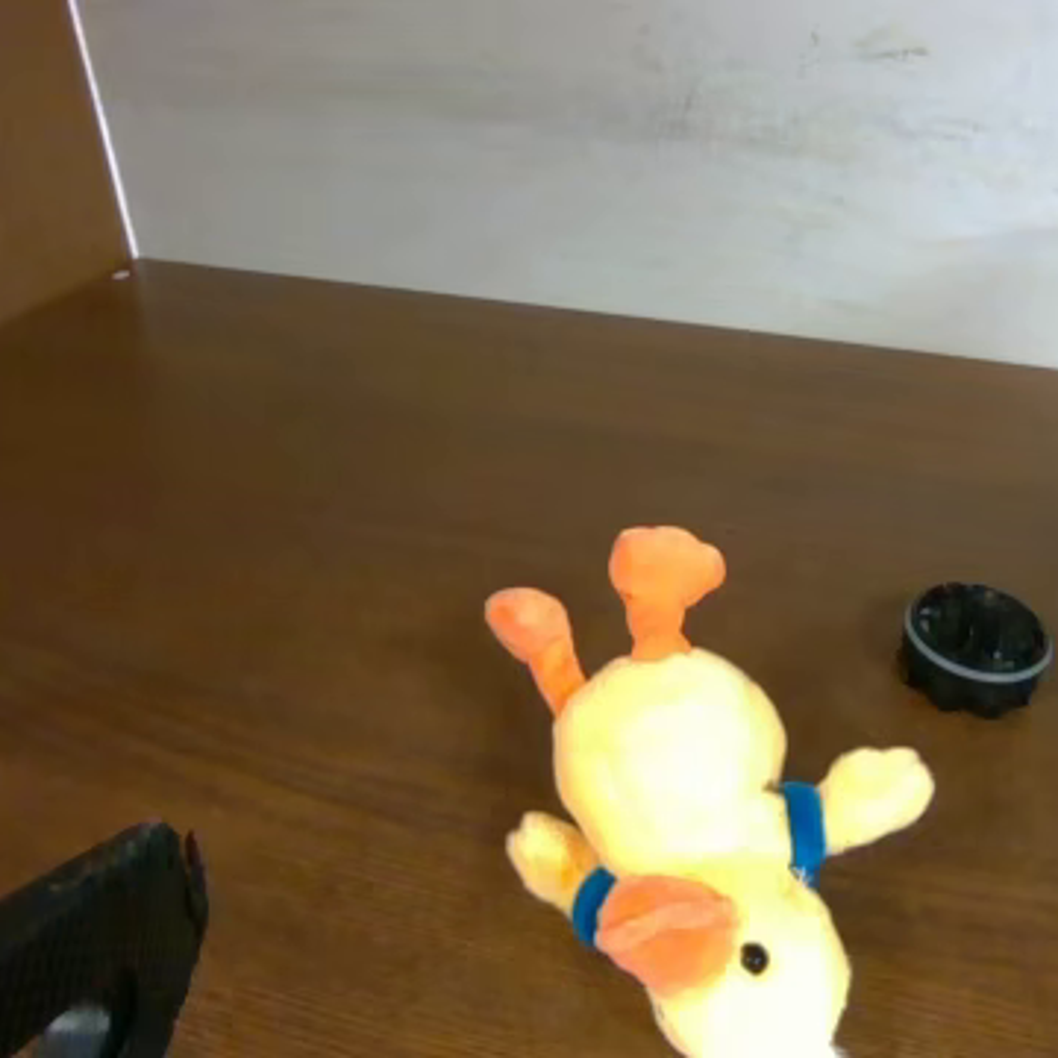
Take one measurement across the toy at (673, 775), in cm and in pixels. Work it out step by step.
Physical size ≈ 13.5 cm
Edge pixels: (495, 595), (841, 946)
Size in the image = √((841 − 495)² + (946 − 595)²) = 493 px
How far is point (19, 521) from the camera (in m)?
0.43
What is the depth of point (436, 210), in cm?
62.8
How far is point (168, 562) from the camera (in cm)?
40.2
